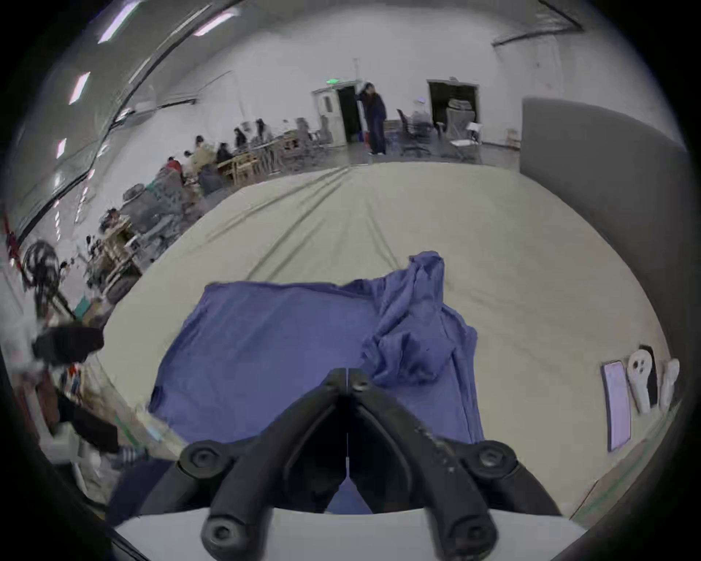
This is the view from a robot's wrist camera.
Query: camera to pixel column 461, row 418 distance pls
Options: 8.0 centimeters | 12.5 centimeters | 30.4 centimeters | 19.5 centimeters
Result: 19.5 centimeters
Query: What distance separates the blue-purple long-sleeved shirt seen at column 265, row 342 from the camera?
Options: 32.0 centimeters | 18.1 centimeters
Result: 32.0 centimeters
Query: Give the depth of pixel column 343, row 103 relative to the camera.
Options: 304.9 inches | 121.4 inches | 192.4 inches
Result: 192.4 inches
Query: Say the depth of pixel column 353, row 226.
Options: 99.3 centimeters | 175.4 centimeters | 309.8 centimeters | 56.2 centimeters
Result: 56.2 centimeters
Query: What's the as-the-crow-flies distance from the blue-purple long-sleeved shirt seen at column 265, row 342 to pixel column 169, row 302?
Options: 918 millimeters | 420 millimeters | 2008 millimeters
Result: 420 millimeters
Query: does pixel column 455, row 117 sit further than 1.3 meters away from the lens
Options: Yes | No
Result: Yes
